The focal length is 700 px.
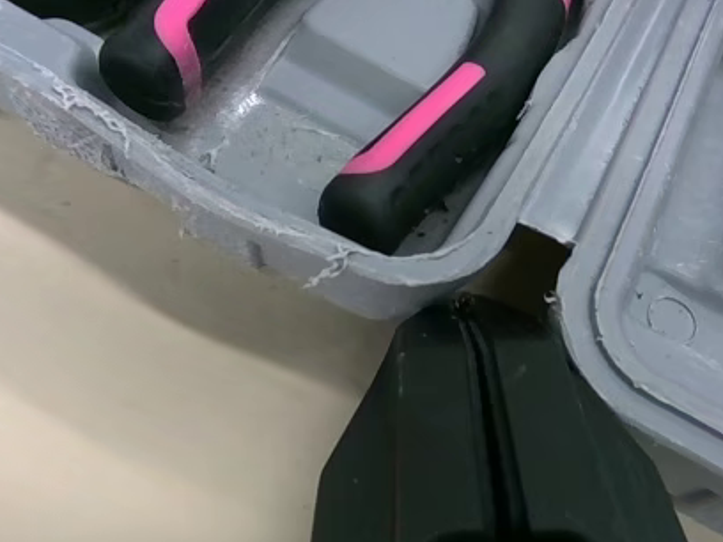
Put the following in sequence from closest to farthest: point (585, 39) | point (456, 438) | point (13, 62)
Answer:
point (456, 438), point (13, 62), point (585, 39)

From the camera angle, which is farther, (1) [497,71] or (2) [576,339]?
(1) [497,71]

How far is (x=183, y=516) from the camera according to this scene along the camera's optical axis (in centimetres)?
9.3

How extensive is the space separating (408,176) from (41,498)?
6.4 cm

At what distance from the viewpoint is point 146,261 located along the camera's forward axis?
0.356ft

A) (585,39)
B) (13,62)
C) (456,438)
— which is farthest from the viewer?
(585,39)

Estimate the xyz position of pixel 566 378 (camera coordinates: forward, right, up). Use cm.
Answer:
(7.4, 2.2, -1.2)

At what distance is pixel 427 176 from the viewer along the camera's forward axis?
0.096 metres

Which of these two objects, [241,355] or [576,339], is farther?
[241,355]

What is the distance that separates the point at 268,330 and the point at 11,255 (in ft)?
0.134

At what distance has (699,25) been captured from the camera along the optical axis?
0.380 ft

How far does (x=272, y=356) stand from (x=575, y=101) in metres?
0.058

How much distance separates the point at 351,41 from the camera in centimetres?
12.1

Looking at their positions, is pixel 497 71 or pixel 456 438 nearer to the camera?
pixel 456 438

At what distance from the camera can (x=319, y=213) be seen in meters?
0.100

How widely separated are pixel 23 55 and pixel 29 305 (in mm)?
36

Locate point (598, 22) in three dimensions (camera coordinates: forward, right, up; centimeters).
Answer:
(11.2, 3.9, 4.1)

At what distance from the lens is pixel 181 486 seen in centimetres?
9.4

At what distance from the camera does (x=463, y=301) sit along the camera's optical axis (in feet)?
0.289

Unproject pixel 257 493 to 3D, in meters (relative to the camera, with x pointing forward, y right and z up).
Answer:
(0.094, -0.014, -0.030)

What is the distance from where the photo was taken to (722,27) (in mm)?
115

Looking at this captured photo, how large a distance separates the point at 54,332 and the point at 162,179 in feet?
0.105
